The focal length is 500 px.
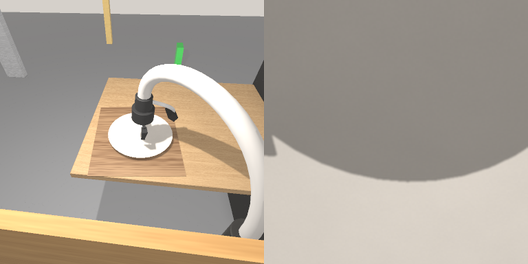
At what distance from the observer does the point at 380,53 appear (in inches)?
4.99

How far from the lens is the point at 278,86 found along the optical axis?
0.136m

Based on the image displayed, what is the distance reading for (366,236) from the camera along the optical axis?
0.558 feet

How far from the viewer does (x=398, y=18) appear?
121mm

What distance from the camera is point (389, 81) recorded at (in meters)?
0.132

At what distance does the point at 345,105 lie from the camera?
0.138m

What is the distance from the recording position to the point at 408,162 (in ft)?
0.486

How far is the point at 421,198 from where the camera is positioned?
15.7 cm
